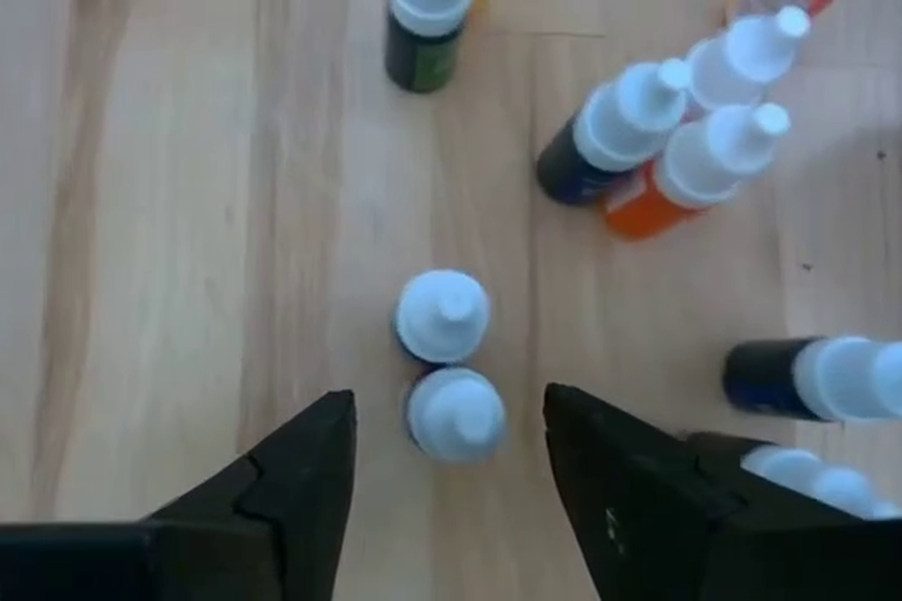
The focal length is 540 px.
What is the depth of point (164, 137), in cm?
13.4
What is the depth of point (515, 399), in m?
0.133
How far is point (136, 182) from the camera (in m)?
0.132
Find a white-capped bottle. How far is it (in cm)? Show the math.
Pixel: (613, 136)
Edges: (589, 94), (642, 163)
Apparent size = √((642 - 589)² + (163 - 94)²) = 87 px
Physical size ≈ 1.8 cm
Distance = focal length × physical size / apparent size = 540 × 1.8 / 87 = 11.2 cm
